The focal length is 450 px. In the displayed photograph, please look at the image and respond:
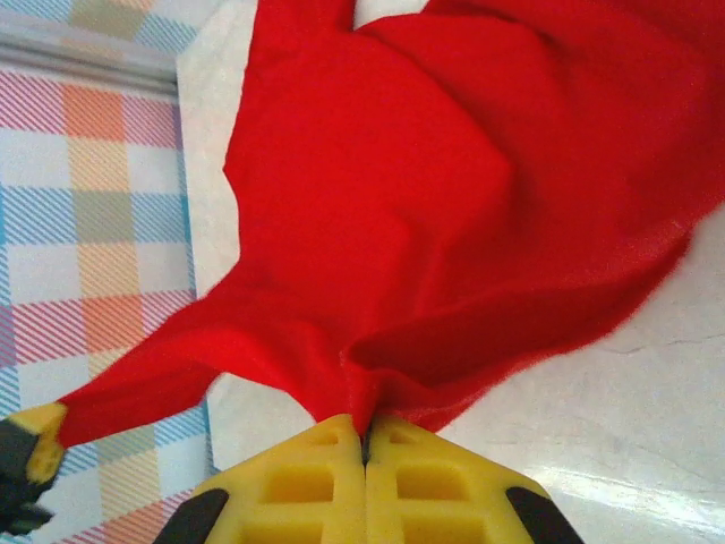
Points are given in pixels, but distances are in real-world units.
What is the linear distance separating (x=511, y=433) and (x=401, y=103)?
275 mm

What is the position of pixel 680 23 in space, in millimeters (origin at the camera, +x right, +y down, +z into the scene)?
(172, -133, 235)

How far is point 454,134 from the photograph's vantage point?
1.079 feet

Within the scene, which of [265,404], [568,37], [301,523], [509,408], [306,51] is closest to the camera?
[301,523]

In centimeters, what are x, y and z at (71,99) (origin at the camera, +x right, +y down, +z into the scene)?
(-46.1, -28.2, 71.2)

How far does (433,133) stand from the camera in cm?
34.4

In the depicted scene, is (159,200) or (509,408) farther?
(159,200)

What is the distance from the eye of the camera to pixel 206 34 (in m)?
0.66

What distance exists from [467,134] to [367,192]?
0.11 metres

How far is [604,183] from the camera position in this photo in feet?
0.86

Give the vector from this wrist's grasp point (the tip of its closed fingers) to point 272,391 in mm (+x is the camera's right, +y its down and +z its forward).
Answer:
(-114, 121, 496)

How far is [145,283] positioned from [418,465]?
779 millimetres

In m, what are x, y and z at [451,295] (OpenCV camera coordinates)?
(0.069, 0.016, 0.326)

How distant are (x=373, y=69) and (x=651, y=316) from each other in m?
0.29

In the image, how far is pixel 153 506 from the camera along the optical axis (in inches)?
28.46

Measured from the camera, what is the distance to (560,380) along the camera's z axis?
0.30m

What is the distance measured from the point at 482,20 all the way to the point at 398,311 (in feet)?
0.73

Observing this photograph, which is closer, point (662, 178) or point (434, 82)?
point (662, 178)

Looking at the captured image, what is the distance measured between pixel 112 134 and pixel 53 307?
302 millimetres

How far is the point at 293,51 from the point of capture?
47.9 cm

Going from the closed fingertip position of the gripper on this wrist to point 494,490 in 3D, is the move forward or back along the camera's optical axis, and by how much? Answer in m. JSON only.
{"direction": "back", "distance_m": 0.031}

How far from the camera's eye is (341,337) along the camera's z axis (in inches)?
15.57

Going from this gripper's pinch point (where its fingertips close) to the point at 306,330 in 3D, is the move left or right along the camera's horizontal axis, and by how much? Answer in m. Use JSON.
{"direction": "left", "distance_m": 0.048}

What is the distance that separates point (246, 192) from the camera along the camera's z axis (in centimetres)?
56.1

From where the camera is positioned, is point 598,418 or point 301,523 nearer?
point 301,523

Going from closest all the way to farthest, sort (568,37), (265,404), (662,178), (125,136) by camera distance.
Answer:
(662,178) < (568,37) < (265,404) < (125,136)

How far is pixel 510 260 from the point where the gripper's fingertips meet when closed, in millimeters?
236
